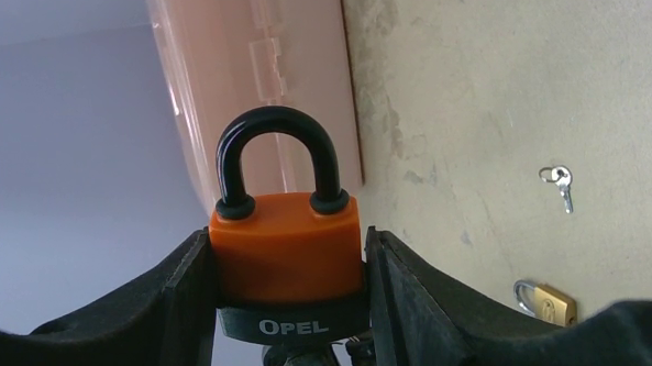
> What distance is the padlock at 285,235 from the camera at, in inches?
5.0 inches.
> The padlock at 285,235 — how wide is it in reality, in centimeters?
4.0 centimeters.
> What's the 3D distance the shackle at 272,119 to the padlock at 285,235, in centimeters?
3.1 centimeters.
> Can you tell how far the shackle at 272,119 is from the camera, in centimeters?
12.0 centimeters.
